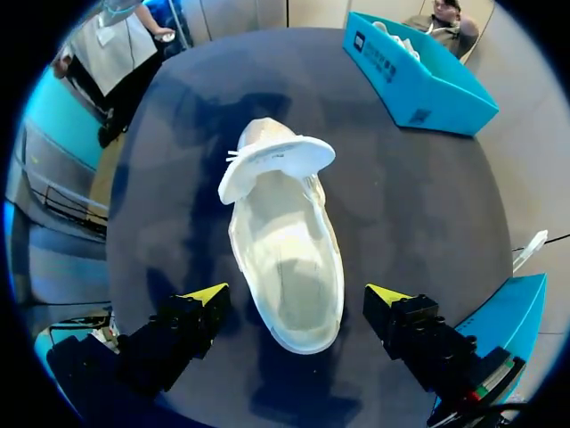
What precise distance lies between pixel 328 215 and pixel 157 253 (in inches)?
11.07

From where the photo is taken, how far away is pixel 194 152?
284mm

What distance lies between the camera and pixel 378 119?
30.4 centimetres

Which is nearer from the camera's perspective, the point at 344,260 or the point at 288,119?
the point at 344,260

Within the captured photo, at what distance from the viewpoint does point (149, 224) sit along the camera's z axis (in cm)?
25.3

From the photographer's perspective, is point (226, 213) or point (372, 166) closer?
point (226, 213)

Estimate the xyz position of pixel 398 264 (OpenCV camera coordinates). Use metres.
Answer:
(0.149, 0.066, 0.243)

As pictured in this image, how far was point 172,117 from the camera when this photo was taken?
309mm

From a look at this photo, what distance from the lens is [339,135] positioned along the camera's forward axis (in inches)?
11.46

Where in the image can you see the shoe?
(285,242)

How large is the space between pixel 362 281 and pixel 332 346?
0.340 feet

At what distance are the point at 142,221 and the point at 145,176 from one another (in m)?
0.092

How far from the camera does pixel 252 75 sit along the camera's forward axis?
0.335 m

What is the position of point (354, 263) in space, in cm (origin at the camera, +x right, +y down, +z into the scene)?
(7.7, 6.0, 24.4)

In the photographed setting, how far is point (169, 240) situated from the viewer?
0.812 feet

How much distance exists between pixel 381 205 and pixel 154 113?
0.555m

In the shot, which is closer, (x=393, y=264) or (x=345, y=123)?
(x=393, y=264)

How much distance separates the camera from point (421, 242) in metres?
0.250
